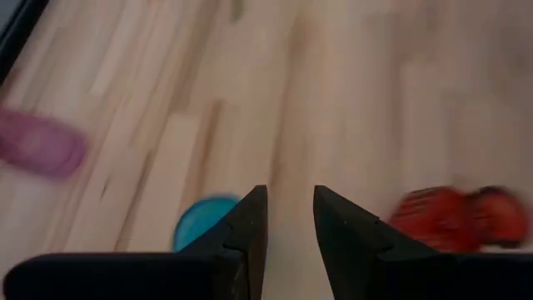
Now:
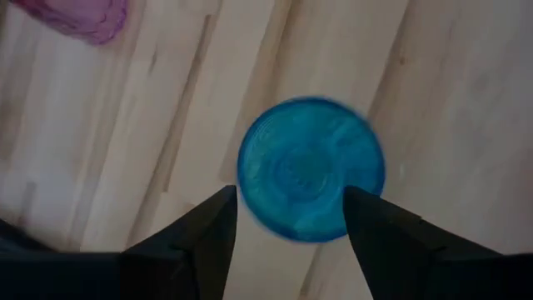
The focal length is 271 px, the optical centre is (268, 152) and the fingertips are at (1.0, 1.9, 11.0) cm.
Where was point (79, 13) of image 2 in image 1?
[46, 158]
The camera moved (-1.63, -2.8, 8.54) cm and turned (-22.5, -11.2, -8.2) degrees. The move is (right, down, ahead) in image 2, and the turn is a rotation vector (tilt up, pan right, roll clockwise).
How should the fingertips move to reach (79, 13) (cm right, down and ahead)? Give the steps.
Same point in image 1: (46, 158)
Lens distortion: small
With the camera's turn undone = (46, 158) rotated by (22.5, 11.2, 8.2) degrees = (117, 25)
Shift in x = 117 - 79 = 38 px
Pixels from centre = 117 - 268 = -151 px
Depth = (focal length * move right - pixels from centre * move ahead) / shift = (271 * (-1.63) - (-151) * 8.54) / 38 = (-441.73 - (-1289.54)) / 38 = 847.81 / 38 = 22.3 cm
Right of the camera: about -15.8 cm
Down from the camera: about -11.6 cm
Offset = (right, down, depth) - fingertips = (-15.8, -11.6, 22.3) - (1.0, 1.9, 11.0) = (-16.8, -13.5, 11.3) cm
If I closed now, would that point be between the fingertips? no
